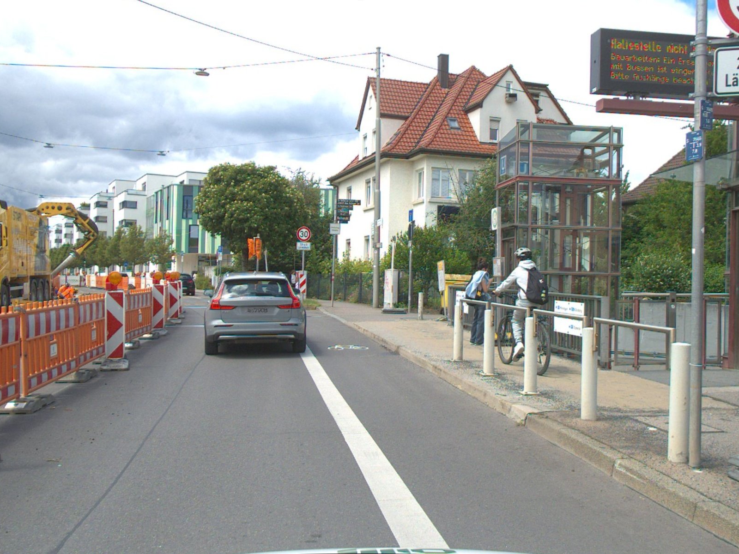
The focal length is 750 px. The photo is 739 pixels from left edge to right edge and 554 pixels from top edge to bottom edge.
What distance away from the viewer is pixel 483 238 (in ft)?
92.7

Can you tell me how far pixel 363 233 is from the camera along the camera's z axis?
143ft

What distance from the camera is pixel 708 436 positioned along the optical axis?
633 centimetres

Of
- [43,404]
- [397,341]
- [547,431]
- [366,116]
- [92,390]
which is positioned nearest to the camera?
[547,431]

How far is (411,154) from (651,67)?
32.2 m

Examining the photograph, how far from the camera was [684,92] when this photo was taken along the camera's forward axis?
21.4 ft

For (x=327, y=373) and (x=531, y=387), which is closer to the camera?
(x=531, y=387)

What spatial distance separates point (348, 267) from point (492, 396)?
3038 cm

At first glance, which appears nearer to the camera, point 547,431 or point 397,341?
point 547,431

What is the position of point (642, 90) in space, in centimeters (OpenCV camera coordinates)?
(256, -167, 703)

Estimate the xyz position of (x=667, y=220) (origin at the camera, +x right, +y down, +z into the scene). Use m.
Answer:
(14.17, -2.55, 35.69)

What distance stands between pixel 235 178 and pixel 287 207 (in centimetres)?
320

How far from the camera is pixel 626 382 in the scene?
30.3ft

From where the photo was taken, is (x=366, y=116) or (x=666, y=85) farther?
(x=366, y=116)

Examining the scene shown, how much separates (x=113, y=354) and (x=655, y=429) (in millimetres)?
8335

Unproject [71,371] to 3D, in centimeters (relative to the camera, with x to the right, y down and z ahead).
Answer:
(-394, 119, 982)

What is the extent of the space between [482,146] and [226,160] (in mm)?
14380

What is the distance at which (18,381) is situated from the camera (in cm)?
807

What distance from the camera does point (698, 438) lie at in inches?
246

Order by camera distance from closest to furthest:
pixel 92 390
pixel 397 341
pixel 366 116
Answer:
pixel 92 390 < pixel 397 341 < pixel 366 116

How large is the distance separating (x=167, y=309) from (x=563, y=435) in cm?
1638

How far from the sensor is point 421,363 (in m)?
12.0

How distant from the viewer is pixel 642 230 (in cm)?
4122
